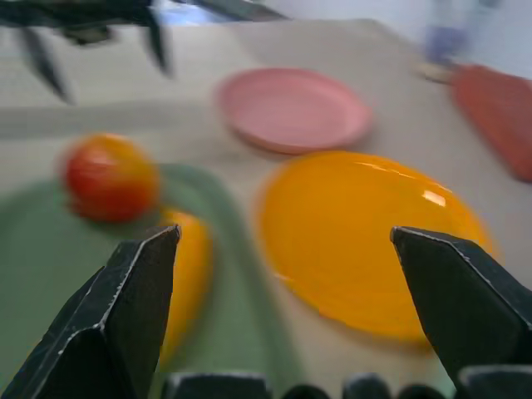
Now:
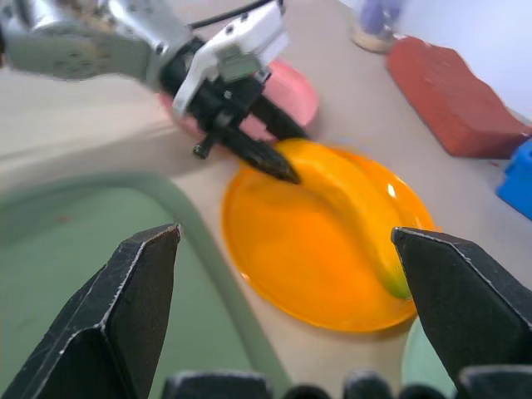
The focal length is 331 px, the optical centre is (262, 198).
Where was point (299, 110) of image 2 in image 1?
[344, 123]
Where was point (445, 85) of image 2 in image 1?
[509, 108]
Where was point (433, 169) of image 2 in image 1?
[490, 191]
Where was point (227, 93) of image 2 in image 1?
moved
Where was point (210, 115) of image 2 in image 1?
moved
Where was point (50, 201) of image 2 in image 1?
hidden
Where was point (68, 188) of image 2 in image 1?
hidden
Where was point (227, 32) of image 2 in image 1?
moved
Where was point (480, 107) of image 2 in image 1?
out of view
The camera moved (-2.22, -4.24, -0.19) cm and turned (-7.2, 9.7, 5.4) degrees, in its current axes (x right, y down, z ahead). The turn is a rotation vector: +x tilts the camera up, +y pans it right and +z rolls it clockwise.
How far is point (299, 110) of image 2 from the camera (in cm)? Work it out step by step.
Same point in image 1: (344, 123)
Lens distortion: small
Without the rotation = (344, 123) rotated by (7.2, -9.7, -5.4) degrees = (279, 75)
Parallax in y = 75 − 110 = -35 px
Pixels from centre = 75 − 198 = -123 px
Depth = (focal length × move down − pixels from centre × move ahead) ÷ parallax = (331 × (-4.24) − (-123) × (-0.19)) ÷ (-35) = (-1403.44 − 23.37) ÷ (-35) = -1426.81 ÷ (-35) = 40.8 cm
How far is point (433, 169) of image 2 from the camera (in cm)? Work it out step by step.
Same point in image 1: (490, 191)
Lens distortion: small
Without the rotation = (490, 191) rotated by (7.2, -9.7, -5.4) degrees = (414, 134)
Parallax in y = 134 − 169 = -35 px
Pixels from centre = 134 − 198 = -64 px
Depth = (focal length × move down − pixels from centre × move ahead) ÷ parallax = (331 × (-4.24) − (-64) × (-0.19)) ÷ (-35) = (-1403.44 − 12.16) ÷ (-35) = -1415.6 ÷ (-35) = 40.4 cm
